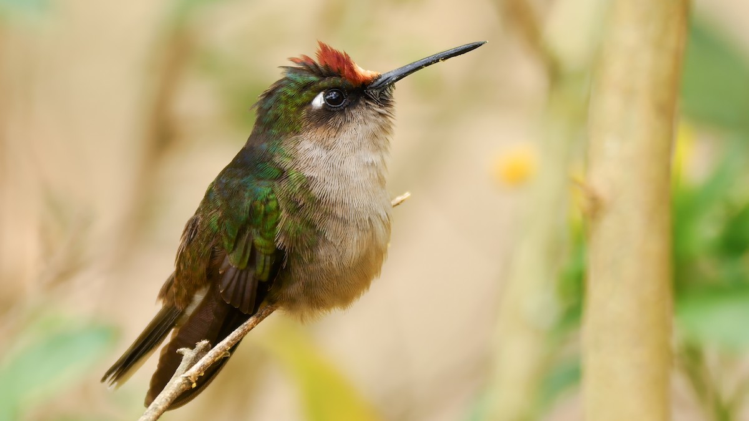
Let me know the depth of the twig perch located at (213, 356). -> 192 millimetres
How far back from the spot at pixel (301, 174) is the spot at pixel (582, 29) along the optical axis? -> 47 millimetres
What's the z-distance of the hummingbird from the camera? -> 228 millimetres
